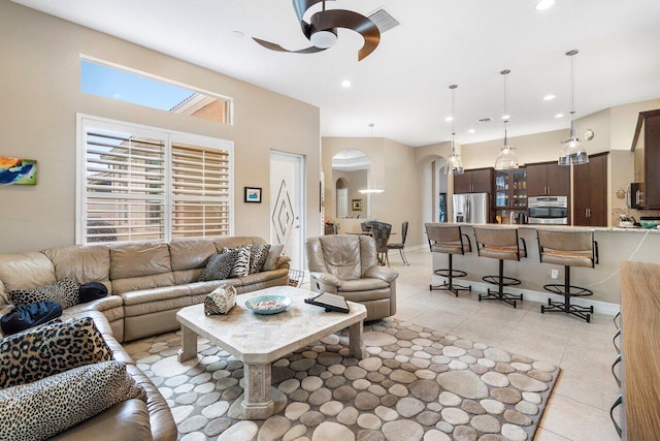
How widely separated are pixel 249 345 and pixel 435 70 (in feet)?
13.6

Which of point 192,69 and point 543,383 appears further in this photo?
point 192,69

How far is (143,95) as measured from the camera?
12.3 feet

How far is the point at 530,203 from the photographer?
715 centimetres

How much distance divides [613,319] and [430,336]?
7.45 ft

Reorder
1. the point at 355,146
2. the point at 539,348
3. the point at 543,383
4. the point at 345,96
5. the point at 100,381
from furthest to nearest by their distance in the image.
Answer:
the point at 355,146, the point at 345,96, the point at 539,348, the point at 543,383, the point at 100,381

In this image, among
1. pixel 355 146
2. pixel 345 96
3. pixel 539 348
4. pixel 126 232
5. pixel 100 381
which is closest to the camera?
pixel 100 381

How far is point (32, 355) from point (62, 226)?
277cm

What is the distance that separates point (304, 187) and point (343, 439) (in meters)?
4.32

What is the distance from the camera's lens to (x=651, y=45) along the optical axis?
11.5ft

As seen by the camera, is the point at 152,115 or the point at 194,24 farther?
the point at 152,115

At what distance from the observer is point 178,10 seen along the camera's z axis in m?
2.94

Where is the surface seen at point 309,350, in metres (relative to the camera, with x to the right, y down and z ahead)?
(-0.18, 1.17, 2.71)

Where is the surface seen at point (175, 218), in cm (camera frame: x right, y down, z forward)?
(-206, -3, 402)

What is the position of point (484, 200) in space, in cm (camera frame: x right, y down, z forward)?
(396, -50, 772)

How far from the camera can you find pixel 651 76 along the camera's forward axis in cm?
427

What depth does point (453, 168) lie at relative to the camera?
5043mm

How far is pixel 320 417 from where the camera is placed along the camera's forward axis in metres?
1.84

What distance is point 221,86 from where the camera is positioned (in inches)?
172

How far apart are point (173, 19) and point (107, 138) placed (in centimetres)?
152

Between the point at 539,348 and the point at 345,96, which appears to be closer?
the point at 539,348

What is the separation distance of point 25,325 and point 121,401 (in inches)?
63.0

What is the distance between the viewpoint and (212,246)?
3.92 metres
